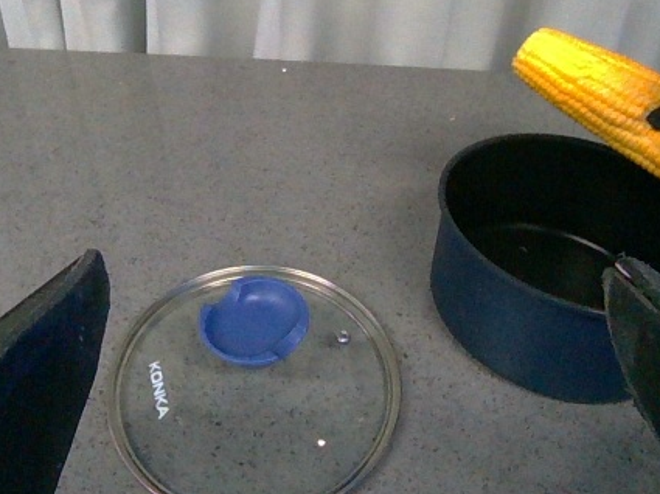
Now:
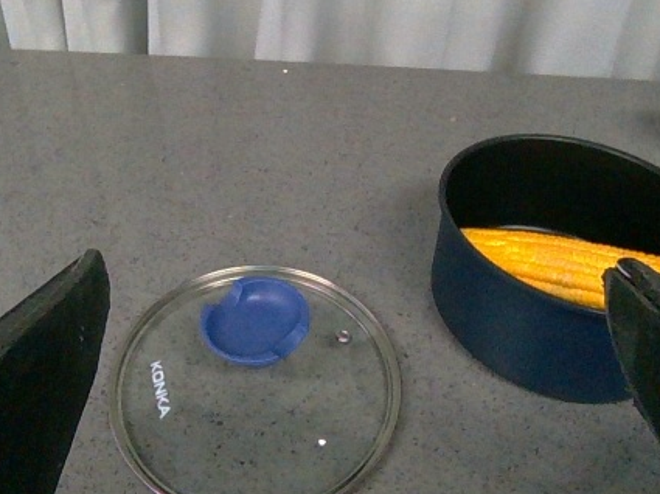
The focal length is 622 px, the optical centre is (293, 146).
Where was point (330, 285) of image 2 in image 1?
[329, 285]
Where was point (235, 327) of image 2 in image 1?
[233, 327]
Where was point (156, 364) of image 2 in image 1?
[154, 364]
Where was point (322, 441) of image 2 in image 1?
[321, 442]
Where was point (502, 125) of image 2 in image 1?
[501, 124]
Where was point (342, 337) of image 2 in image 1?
[341, 338]
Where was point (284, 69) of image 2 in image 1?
[283, 68]
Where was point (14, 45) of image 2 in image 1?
[12, 44]
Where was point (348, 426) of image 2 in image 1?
[347, 427]
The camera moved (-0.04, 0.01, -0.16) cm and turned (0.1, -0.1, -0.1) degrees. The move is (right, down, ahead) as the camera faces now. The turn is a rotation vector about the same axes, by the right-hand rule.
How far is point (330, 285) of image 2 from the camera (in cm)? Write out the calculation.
Same point in image 1: (329, 285)
Lens distortion: small
Corrected for the turn = (329, 285) rotated by (-0.1, 0.1, 0.1) degrees = (330, 286)
Parallax in y = 286 - 285 = 1 px, too small to triangulate
Estimated depth ~ 41.9 cm
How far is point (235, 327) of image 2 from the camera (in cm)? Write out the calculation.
Same point in image 1: (233, 327)
Lens distortion: small
Corrected for the turn = (233, 327) rotated by (-0.1, 0.1, 0.1) degrees = (234, 328)
Parallax in x = 234 - 235 = -1 px, too small to triangulate
Estimated depth ~ 33.8 cm
